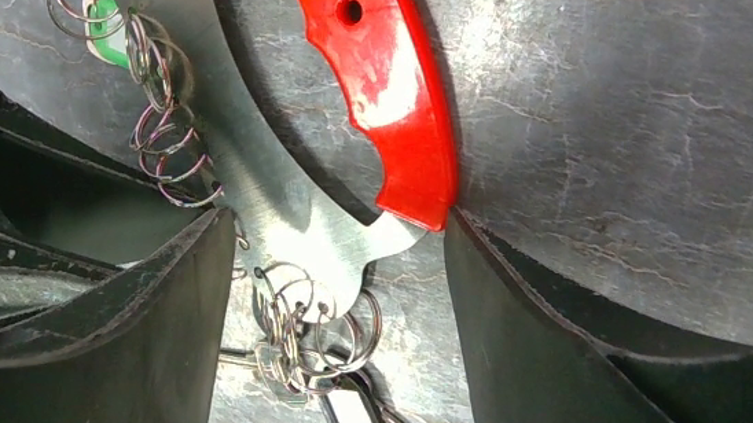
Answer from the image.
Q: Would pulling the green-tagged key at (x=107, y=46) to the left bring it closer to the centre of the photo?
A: no
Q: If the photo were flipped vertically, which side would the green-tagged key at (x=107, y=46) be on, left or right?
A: left
